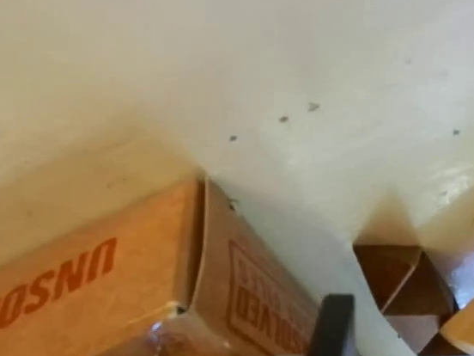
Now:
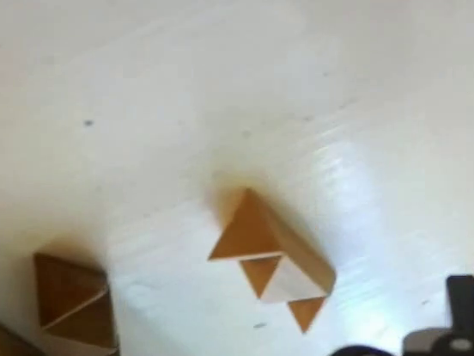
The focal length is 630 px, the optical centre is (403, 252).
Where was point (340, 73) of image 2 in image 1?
out of view
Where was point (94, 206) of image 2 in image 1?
[434, 209]
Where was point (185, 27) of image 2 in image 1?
out of view
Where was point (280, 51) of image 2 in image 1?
out of view
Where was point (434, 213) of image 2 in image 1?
out of view
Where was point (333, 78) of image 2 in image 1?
out of view
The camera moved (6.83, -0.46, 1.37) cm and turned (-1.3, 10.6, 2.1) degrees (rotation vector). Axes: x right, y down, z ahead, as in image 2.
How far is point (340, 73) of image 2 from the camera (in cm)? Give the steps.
Same point in image 1: out of view, so can't triangulate
Estimated depth ≈ 19.4 cm
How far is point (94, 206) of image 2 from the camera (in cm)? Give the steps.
Same point in image 1: (434, 209)
Lens distortion: small
With the camera's turn undone = (434, 209) rotated by (1.3, -10.6, -2.1) degrees = (315, 195)
Disparity in x = 315 - 94 = 221 px
Pixels from centre = 315 - 403 = -88 px
Depth = (focal length · move right - pixels from centre · move ahead) / disparity = (630 · 6.83 - (-88) · 1.37) / 221 = (4302.9 - (-120.56)) / 221 = 4423.46 / 221 = 20.0 cm
